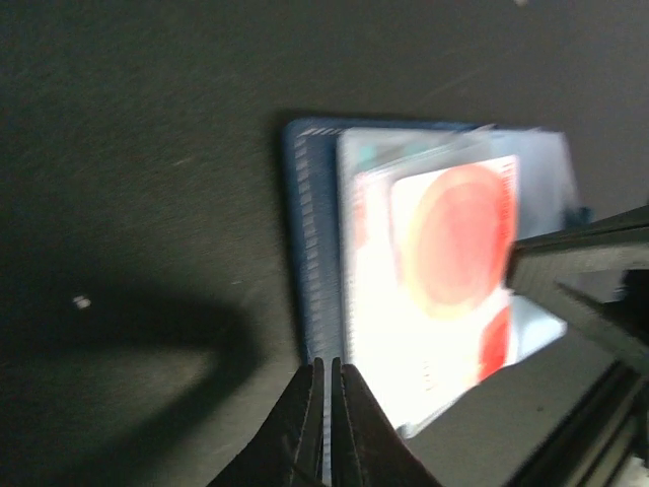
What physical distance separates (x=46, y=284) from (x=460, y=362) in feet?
0.42

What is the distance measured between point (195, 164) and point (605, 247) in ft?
0.44

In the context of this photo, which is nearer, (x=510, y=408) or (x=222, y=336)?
(x=222, y=336)

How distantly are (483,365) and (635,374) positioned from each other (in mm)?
259

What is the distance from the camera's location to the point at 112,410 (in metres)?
0.08

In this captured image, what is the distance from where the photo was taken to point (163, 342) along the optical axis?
8.9cm

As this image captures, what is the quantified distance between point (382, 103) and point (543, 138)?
0.10 m

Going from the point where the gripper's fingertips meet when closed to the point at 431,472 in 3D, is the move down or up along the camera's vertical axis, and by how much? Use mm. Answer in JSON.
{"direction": "down", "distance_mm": 52}

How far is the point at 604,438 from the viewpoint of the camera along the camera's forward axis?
0.28 meters

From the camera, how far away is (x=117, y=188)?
0.269ft

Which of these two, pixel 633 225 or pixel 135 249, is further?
pixel 633 225

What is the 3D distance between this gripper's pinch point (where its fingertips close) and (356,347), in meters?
0.02

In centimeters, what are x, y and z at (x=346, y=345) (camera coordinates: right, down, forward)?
(0.6, 2.8, 11.5)

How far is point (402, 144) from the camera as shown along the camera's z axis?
0.12m

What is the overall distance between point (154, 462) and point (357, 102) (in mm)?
110

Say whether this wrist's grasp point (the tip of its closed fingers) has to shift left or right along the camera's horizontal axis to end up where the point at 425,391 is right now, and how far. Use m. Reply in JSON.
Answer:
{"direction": "right", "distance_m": 0.033}

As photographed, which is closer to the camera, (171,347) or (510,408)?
(171,347)

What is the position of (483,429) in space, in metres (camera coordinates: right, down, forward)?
(0.071, 0.082, 0.177)

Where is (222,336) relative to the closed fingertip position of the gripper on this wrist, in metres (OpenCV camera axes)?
(-0.026, -0.011, 0.002)

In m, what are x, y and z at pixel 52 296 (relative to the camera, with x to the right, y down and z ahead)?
(-0.053, 0.010, 0.076)

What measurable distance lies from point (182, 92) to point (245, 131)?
0.056 feet

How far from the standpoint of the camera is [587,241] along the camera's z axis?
0.14m

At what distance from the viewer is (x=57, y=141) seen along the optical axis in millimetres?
75

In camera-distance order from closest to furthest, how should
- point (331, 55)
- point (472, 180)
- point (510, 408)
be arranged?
point (331, 55) → point (472, 180) → point (510, 408)

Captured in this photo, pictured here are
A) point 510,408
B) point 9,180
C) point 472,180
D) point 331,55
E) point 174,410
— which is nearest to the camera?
point 9,180

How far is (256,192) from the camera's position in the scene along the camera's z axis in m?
0.10

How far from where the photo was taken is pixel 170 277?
0.09 metres
